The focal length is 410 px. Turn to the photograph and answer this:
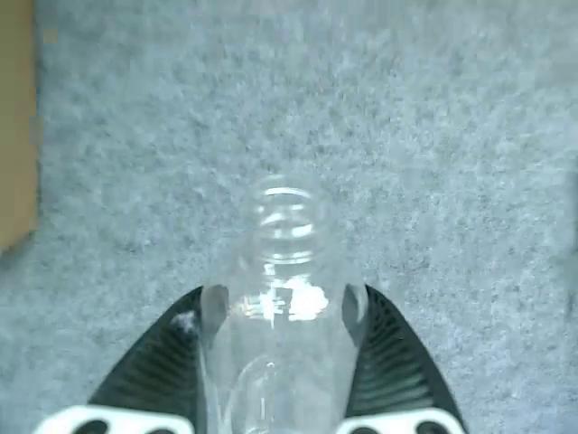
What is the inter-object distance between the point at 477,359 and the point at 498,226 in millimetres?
82

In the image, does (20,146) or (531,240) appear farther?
(531,240)

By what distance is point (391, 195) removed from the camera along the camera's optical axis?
0.690 feet

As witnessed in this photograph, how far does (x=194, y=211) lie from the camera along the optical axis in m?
0.207

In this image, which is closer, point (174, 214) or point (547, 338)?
point (174, 214)

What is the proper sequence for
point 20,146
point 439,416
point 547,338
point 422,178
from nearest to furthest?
point 439,416, point 20,146, point 422,178, point 547,338

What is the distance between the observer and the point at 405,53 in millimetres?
190

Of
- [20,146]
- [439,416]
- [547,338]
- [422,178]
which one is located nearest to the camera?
[439,416]

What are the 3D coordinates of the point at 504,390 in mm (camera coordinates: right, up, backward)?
(125, -105, -249)

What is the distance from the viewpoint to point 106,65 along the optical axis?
185 millimetres

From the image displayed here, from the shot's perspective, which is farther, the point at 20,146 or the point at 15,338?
the point at 15,338

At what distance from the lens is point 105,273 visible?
215mm

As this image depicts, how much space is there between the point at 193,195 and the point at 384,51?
11.5cm

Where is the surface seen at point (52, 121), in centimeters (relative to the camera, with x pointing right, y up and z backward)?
(-11.6, 4.5, -19.1)

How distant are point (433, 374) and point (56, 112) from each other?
19.4 cm

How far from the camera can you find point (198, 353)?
9.8 cm

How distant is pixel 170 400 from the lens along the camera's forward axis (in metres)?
0.083

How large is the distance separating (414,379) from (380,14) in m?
0.160

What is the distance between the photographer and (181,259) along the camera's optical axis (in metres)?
0.215

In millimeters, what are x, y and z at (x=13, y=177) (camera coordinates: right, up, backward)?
(-123, 17, -175)

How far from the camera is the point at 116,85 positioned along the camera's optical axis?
188mm

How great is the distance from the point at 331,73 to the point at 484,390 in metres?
0.206

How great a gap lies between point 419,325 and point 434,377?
0.507ft
